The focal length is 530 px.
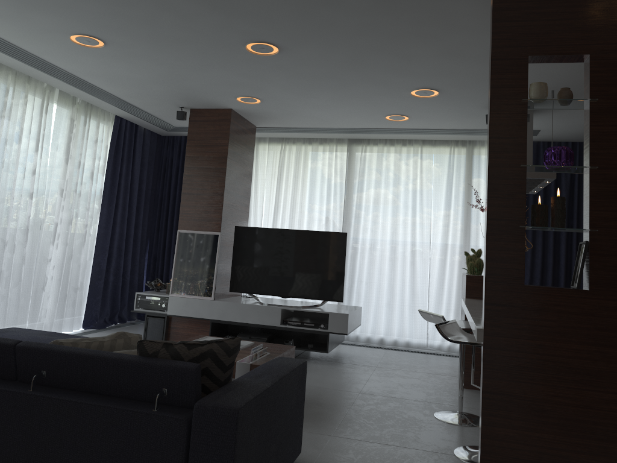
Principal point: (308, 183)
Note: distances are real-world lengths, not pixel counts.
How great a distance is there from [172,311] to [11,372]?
11.1 ft

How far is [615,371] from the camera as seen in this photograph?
2350 millimetres

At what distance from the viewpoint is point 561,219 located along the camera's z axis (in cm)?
250

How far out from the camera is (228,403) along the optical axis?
6.31 ft

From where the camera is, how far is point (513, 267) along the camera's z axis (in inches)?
99.0

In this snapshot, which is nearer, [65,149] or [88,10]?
[88,10]

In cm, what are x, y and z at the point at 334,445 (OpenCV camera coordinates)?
(15, 147, 299)

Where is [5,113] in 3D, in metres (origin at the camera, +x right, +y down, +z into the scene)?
(-2.78, -0.64, 4.87)

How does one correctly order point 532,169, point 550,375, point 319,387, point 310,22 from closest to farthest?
point 550,375
point 532,169
point 310,22
point 319,387

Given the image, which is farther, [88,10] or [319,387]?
[319,387]

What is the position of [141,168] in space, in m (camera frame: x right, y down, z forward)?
(-2.24, -0.21, 7.14)

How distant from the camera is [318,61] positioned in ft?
13.8

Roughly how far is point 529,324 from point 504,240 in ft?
1.29

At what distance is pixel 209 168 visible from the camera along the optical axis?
575cm

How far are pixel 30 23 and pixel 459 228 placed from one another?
4.97 metres

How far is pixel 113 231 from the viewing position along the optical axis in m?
6.58

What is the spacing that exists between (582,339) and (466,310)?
1.27 meters

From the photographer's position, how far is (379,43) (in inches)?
148

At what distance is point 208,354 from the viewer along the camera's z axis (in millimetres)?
2148

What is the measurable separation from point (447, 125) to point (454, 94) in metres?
1.14

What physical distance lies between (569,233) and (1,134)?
19.8 feet

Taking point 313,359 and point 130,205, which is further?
point 130,205

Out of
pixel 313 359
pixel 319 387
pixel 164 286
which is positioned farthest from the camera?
pixel 164 286
